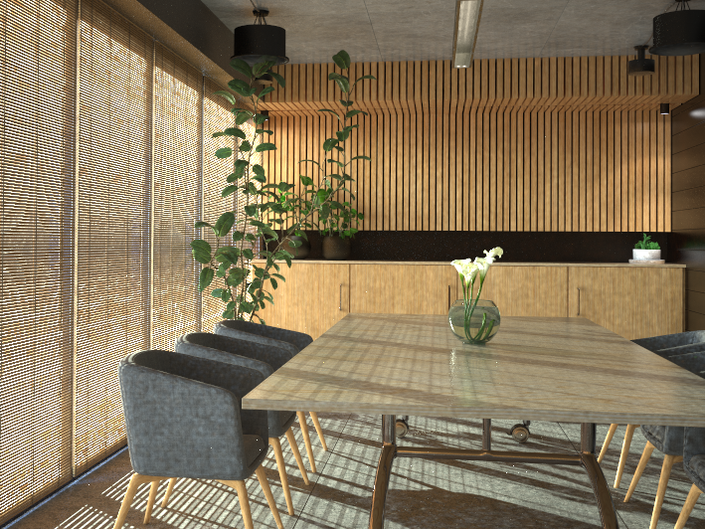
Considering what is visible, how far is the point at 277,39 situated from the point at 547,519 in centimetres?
446

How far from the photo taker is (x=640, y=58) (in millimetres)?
9038

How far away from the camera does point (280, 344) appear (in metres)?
5.74

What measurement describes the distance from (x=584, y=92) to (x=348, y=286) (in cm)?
337

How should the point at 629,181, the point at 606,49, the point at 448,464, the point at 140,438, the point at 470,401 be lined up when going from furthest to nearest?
the point at 629,181, the point at 606,49, the point at 448,464, the point at 140,438, the point at 470,401

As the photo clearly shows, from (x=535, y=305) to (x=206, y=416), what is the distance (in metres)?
6.77

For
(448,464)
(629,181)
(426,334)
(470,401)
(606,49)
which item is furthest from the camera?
(629,181)

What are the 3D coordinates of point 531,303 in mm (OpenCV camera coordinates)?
(2014, 439, 10160)

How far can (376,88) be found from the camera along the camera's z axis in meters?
9.73

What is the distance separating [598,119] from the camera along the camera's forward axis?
10.6 meters

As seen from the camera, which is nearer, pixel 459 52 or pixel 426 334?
pixel 426 334

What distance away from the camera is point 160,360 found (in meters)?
4.50

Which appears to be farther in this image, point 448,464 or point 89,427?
point 448,464

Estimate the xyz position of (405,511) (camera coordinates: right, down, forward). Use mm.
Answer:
(288, 1371, 4998)

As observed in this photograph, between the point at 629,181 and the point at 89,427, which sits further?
the point at 629,181

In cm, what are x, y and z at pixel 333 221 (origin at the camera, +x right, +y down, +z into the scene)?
(-24, -54, 1096)

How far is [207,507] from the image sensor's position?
497cm

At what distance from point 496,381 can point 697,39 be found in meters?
4.51

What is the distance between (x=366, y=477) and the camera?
568 cm

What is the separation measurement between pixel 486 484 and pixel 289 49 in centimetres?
521

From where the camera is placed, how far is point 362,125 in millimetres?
10896

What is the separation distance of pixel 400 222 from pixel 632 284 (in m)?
2.75

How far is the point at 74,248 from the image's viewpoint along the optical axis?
5284 millimetres
